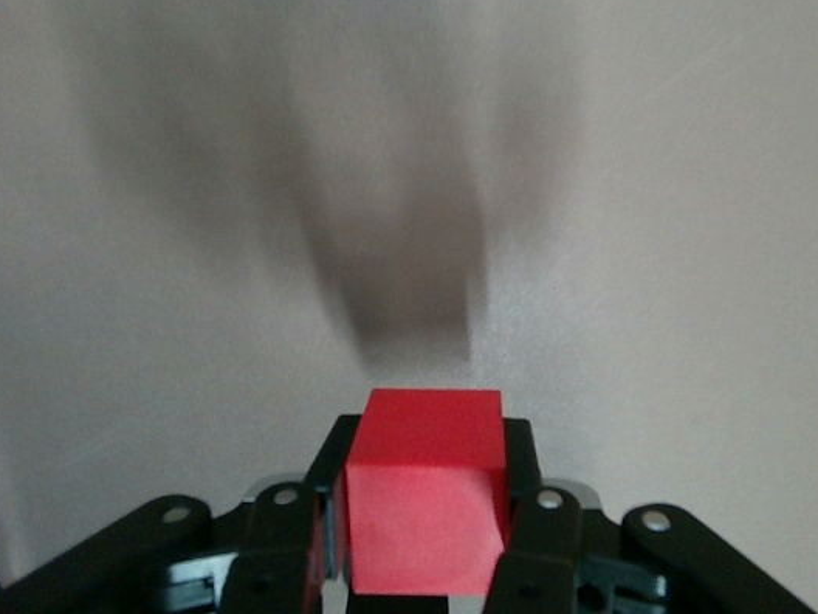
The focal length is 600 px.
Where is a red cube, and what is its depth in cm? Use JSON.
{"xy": [425, 470], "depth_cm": 12.5}
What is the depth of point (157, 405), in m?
0.203
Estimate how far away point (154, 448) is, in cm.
20.8
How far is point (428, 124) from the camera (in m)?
0.179
